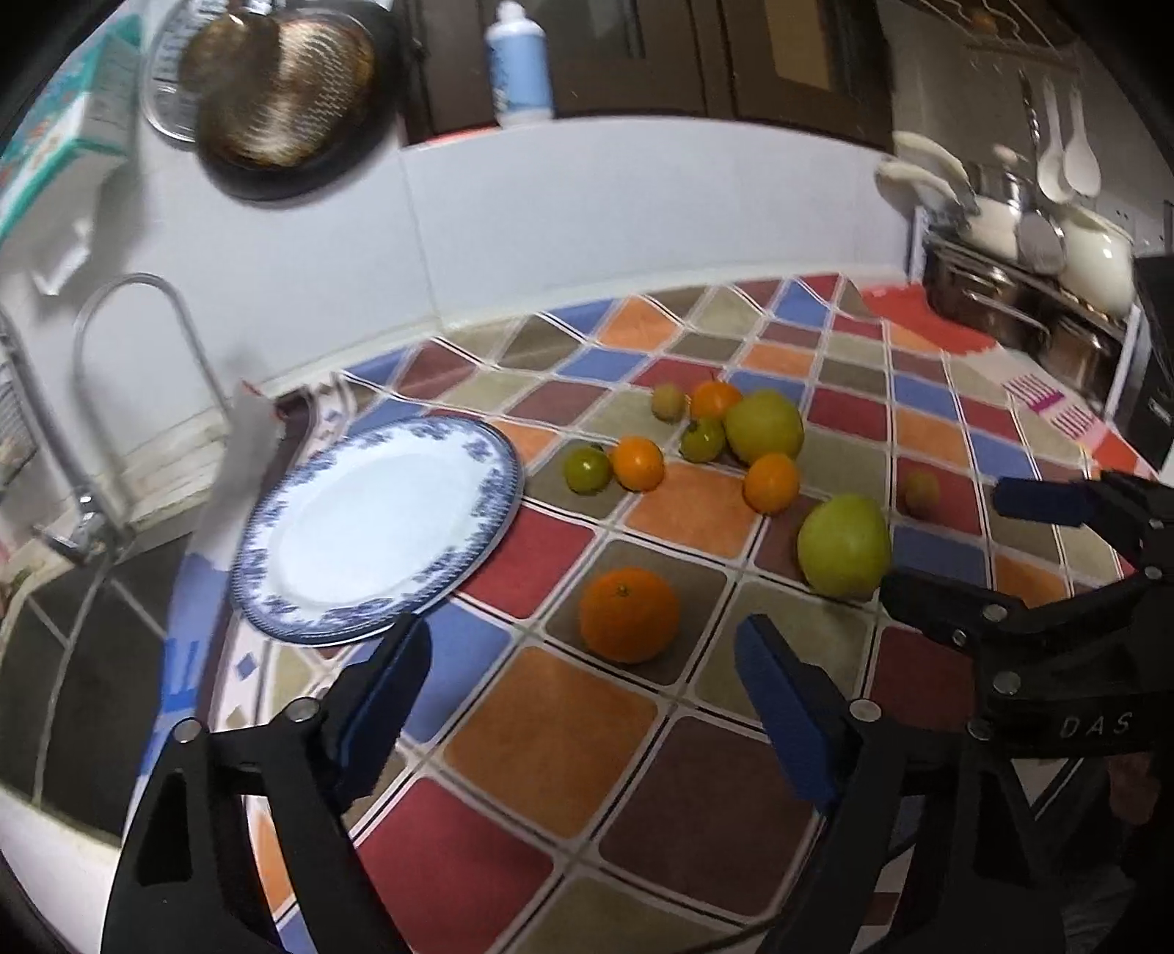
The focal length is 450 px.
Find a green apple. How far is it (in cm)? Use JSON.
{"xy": [844, 545], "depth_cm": 17.3}
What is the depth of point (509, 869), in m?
0.12
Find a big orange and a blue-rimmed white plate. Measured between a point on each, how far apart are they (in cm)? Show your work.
Big orange: pixel (629, 613), depth ≈ 17.4 cm
Blue-rimmed white plate: pixel (470, 544), depth ≈ 24.0 cm
Difference in the image plane ≈ 8.2 cm
Depth difference = 24.0 − 17.4 = 6.6 cm
Total distance = √(difference in the image plane² + depth difference²) = √(8.2² + 6.6²) = 10.5 cm
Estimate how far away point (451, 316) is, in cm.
43.9
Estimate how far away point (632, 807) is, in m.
0.14
